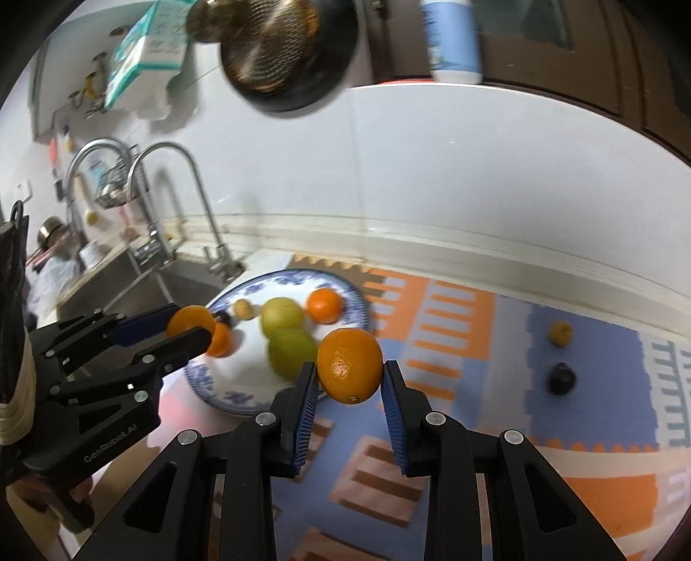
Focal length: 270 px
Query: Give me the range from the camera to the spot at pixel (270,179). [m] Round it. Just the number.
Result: 0.39
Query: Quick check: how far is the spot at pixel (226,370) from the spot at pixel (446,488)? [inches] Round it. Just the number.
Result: 10
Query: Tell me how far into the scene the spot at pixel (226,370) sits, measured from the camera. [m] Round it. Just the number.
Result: 0.25
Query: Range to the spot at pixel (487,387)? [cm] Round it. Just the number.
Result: 21
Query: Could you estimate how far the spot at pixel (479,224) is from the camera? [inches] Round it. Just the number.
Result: 12
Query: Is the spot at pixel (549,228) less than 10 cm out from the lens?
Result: No
